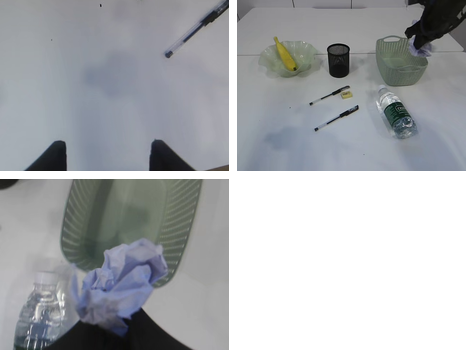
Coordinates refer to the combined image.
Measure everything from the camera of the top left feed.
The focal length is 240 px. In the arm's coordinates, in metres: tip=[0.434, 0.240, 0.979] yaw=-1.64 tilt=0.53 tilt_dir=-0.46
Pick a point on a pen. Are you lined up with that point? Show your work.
Pen: at (198, 27)
Going straight down, the gripper lands at: (72, 135)
Error right in the picture ≈ 0.194 m
Error up in the picture ≈ 0.169 m
Picture right, in the arm's axes = (cos(yaw), sin(yaw)) = (cos(-1.64), sin(-1.64)) = (-0.069, -0.998)
Picture up, in the arm's axes = (-sin(yaw), cos(yaw)) = (0.998, -0.069)
Move = error right × picture right + error up × picture up = 0.194 × (-0.069, -0.998) + 0.169 × (0.998, -0.069) = (0.155, -0.205) m
Goal = tip + move = (0.434, 0.240) + (0.155, -0.205) = (0.589, 0.035) m
Length of the move = √(0.155² + (-0.205)²) = 0.257 m
Lined up (within 0.02 m)? 0.257 ≥ 0.02, so no
